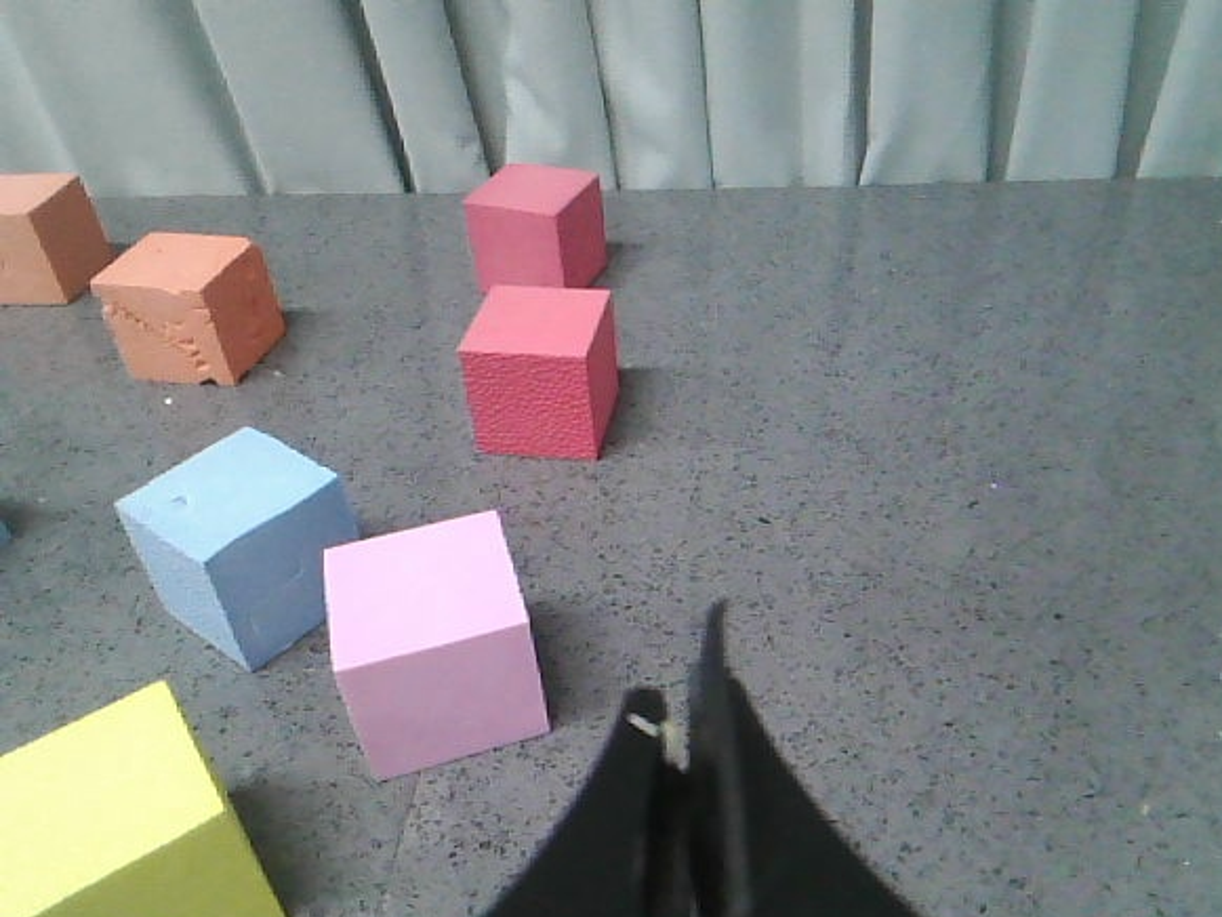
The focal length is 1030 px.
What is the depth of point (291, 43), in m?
0.686
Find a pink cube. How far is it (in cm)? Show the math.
Position in the image: (428, 619)
Endpoints: (402, 530), (459, 757)
Size in the image = √((459 - 402)² + (757 - 530)²) = 234 px
True size ≈ 8.2 cm
Distance from the camera = focal length × true size / size in the image = 1030 × 8.2 / 234 = 36.1 cm
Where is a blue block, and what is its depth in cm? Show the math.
Position in the image: (232, 531)
Endpoints: (199, 455), (305, 631)
Size in the image = √((305 - 199)² + (631 - 455)²) = 205 px
True size ≈ 8.2 cm
Distance from the camera = focal length × true size / size in the image = 1030 × 8.2 / 205 = 41.2 cm
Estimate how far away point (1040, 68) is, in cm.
67.5
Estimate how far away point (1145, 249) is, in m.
0.644
